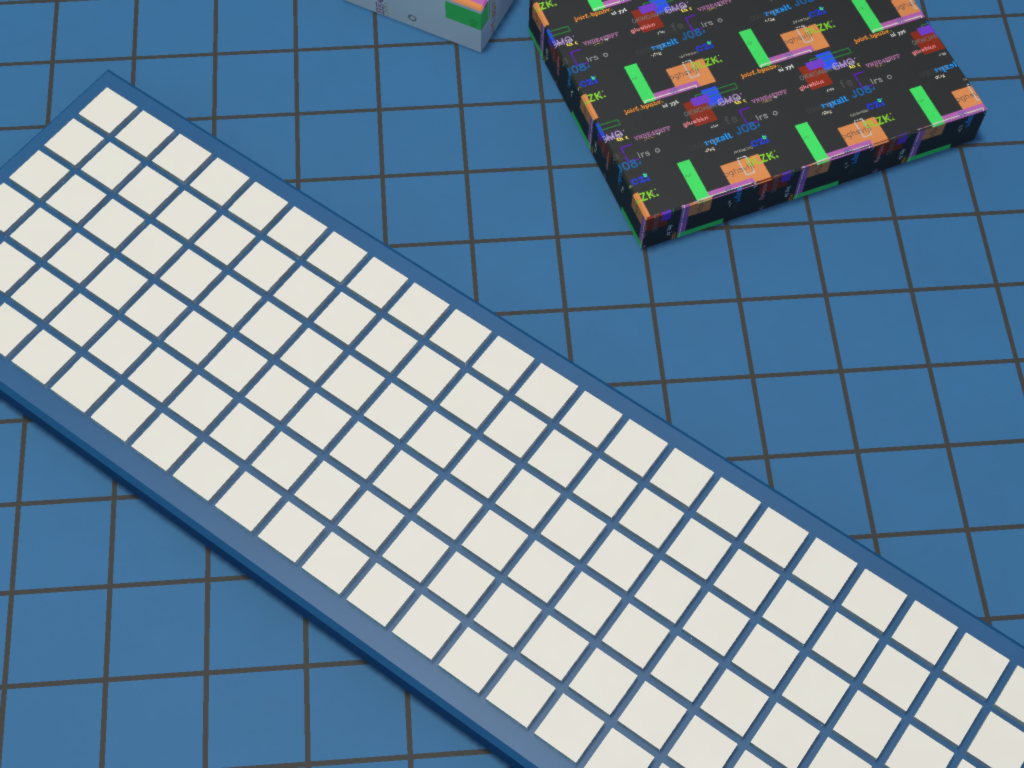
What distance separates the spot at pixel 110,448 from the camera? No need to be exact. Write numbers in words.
fifty-five centimetres
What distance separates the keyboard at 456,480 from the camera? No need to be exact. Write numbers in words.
fifty-five centimetres
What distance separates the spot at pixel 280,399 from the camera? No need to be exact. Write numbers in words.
fifty-six centimetres
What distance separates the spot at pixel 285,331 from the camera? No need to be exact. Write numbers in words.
fifty-seven centimetres
